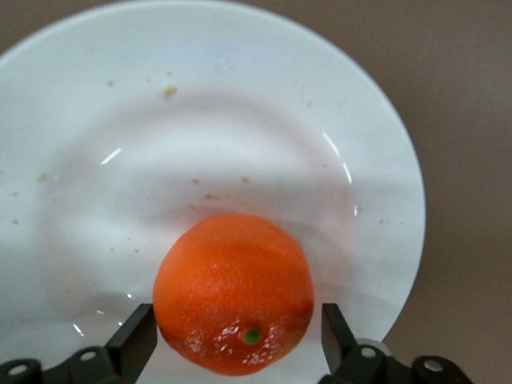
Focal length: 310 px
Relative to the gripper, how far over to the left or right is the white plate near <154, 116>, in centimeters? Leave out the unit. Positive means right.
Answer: -3.5
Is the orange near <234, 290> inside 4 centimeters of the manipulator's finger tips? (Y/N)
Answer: N
